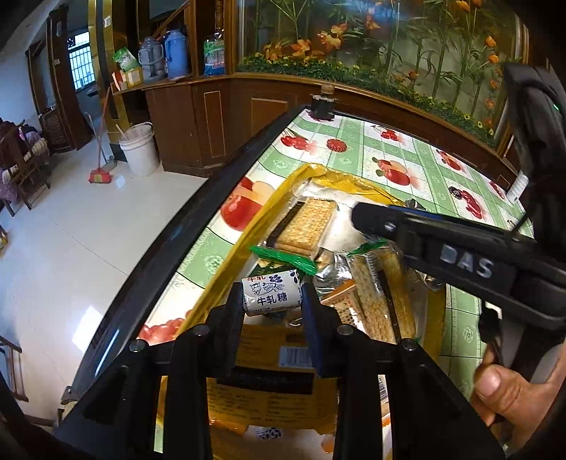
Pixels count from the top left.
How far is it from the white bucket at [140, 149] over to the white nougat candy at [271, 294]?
~176.6 cm.
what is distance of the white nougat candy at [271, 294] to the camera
~11.4 cm.
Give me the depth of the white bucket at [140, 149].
~138.2 cm.
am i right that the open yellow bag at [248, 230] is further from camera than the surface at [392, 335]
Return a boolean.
True
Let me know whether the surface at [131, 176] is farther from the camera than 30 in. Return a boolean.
True
